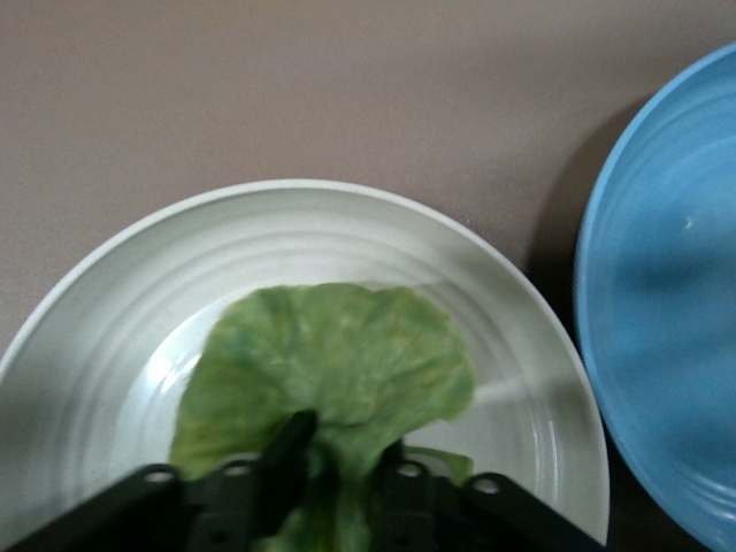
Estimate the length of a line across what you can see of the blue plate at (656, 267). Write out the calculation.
True span ≈ 13.3 cm
Edges: (655, 94), (655, 499)
Apparent span = 499 - 94 = 405 px
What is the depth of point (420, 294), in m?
0.159
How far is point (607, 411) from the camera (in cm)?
14.3
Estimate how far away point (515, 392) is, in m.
0.156
